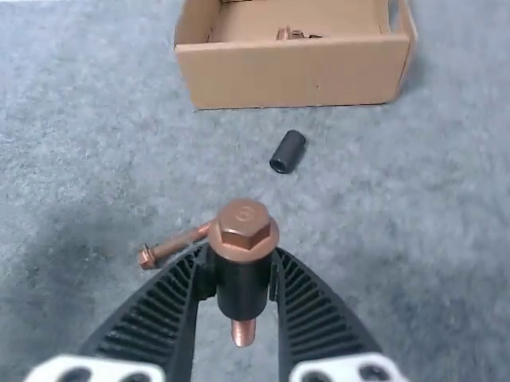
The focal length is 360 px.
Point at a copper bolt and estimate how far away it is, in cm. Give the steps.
Position in the image: (149, 255)
Endpoints: (139, 262), (209, 221)
Apparent span = √((209 − 139)² + (262 − 221)²) = 81 px
True span ≈ 5.7 cm
Distance from the camera = focal length × true span ÷ apparent span = 360 × 5.7 ÷ 81 = 25.3 cm
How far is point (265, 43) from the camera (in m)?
0.28
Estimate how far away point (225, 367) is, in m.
0.23
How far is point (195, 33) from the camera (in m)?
0.36
